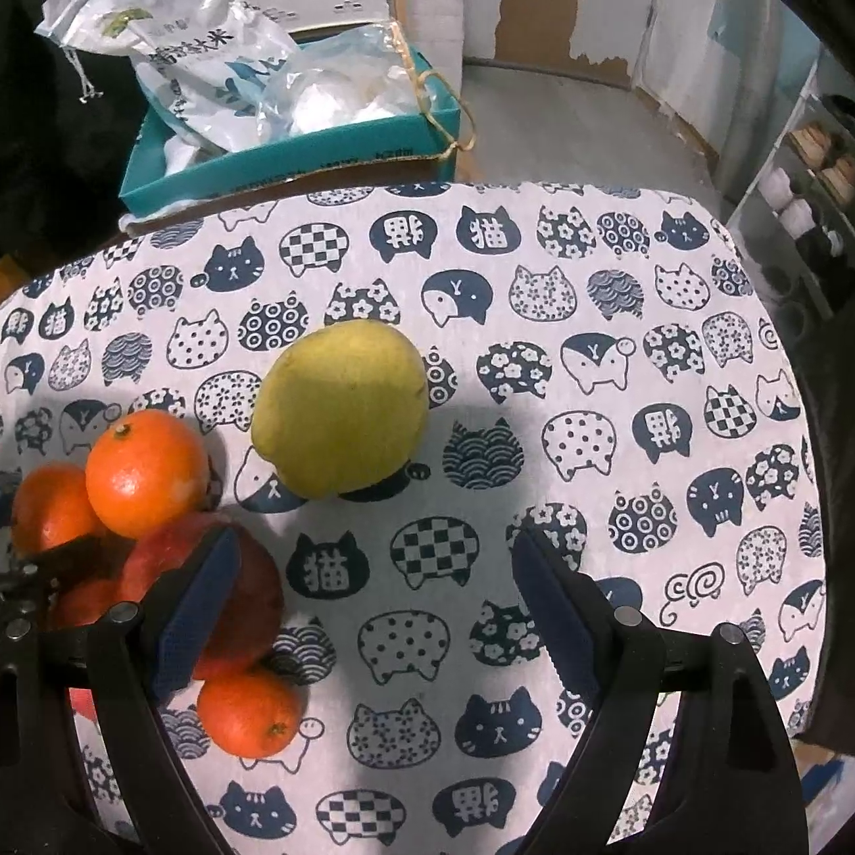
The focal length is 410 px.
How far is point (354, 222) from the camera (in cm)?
22.2
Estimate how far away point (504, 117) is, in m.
0.857
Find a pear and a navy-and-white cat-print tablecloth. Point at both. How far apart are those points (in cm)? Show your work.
Pear: pixel (340, 408), depth ≈ 14.8 cm
Navy-and-white cat-print tablecloth: pixel (623, 369), depth ≈ 19.6 cm
Offset in the image plane ≈ 15.4 cm
Depth offset = 19.6 - 14.8 = 4.8 cm
Distance = sqrt(offset in the image plane^2 + depth offset^2) = sqrt(15.4^2 + 4.8^2) = 16.1 cm
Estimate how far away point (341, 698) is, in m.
0.159
